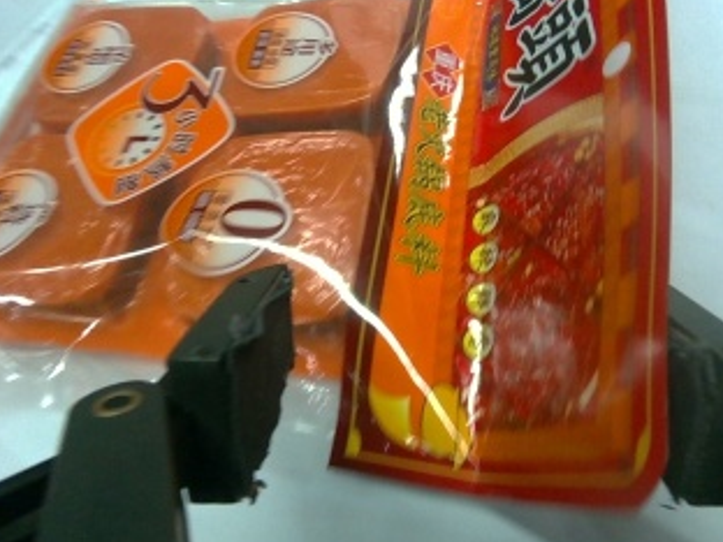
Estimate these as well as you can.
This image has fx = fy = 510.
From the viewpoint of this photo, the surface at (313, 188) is 0.143 m away.
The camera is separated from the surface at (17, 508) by 0.065 m.
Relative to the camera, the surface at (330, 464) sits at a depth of 0.121 m.
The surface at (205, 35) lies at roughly 0.182 m from the camera.
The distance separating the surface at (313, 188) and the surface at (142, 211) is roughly 0.054 m.
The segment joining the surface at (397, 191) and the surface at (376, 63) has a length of 0.047 m.
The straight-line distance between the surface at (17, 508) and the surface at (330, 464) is 0.068 m.
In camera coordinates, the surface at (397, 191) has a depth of 0.139 m.
